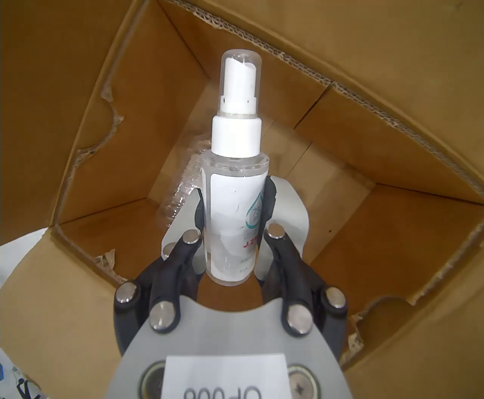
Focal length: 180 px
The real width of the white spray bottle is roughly 4 cm.
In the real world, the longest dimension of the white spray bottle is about 14 cm.
